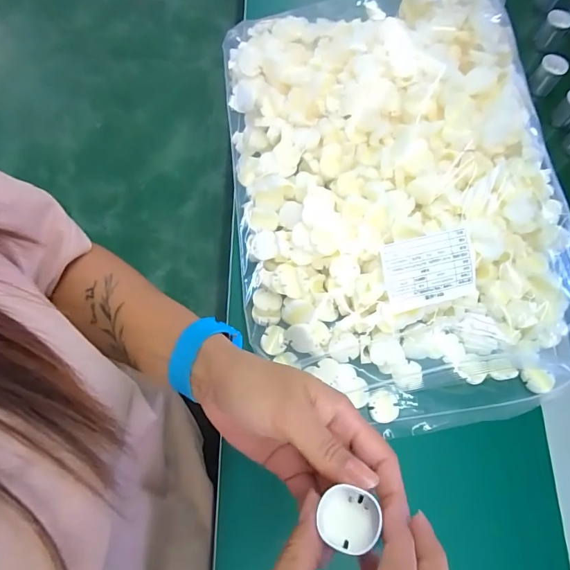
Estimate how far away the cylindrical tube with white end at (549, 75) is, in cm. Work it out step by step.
Edge pixels: (564, 57), (532, 94)
True span ≈ 6.0 cm
Span in pixels = sqrt((564 - 532)^2 + (94 - 57)^2) = 49 px
Focal length ≈ 410 px
Depth = focal length * true span / span in pixels = 410 * 6.0 / 49 = 50.2 cm
